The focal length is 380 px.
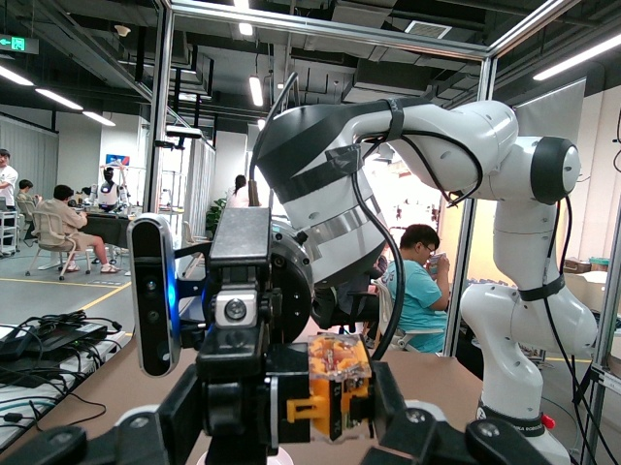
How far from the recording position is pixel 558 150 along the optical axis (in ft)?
1.831

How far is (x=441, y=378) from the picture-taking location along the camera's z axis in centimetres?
127.6

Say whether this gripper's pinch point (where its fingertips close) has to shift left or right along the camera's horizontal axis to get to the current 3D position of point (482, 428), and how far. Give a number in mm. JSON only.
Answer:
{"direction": "right", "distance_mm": 57}

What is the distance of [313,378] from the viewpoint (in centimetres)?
13.5

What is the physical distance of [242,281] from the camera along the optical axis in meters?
0.160

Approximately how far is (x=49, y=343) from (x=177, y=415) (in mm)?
1203

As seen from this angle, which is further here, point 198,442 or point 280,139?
point 198,442

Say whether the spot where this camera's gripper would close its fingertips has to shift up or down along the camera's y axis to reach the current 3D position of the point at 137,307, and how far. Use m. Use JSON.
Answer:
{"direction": "up", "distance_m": 0.024}

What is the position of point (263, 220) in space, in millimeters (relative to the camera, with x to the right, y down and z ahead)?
(-26, -8, 195)

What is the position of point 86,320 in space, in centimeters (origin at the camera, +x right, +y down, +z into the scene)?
(-78.7, 29.0, 129.4)

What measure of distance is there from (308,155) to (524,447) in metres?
0.321

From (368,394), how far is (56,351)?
1.211 meters

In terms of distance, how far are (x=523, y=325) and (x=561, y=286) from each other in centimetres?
10.1

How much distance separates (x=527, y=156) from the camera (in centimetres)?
57.1

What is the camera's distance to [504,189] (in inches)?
24.09

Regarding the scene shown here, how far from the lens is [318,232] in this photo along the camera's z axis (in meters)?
0.382

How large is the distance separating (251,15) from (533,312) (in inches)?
48.29

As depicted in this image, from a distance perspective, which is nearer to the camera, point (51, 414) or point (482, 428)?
point (482, 428)

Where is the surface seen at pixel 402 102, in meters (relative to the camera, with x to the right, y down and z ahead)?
(0.114, -0.174, 0.483)

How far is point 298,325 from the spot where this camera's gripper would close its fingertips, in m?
0.044

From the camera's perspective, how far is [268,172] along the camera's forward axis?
0.391 meters

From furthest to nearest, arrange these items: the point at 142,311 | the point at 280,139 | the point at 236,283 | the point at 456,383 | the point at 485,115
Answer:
the point at 456,383 > the point at 485,115 > the point at 280,139 > the point at 142,311 > the point at 236,283

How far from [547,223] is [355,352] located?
0.635m

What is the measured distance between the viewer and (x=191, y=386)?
13.8 cm

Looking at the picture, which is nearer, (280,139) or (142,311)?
(142,311)

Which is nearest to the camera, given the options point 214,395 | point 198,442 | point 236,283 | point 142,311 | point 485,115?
point 214,395

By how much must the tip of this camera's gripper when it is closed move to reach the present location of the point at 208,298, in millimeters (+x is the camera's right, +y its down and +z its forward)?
(-36, -35, 1)
